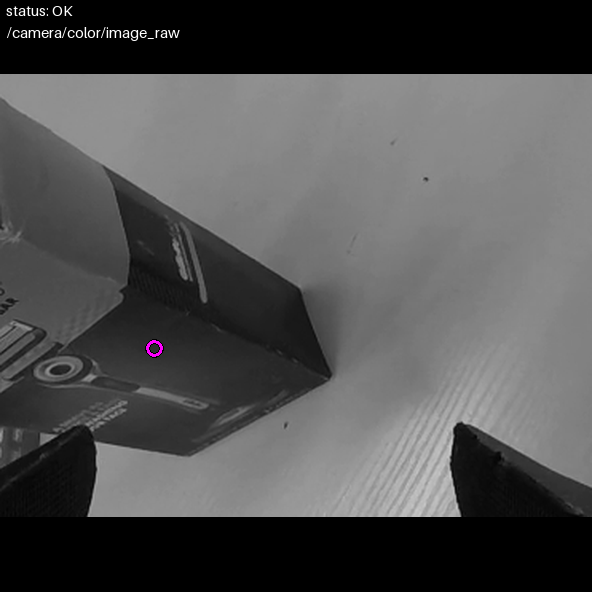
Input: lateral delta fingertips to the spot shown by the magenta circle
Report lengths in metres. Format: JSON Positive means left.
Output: {"left_m": 0.043}
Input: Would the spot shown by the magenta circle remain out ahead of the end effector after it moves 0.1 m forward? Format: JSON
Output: {"estimate": false}
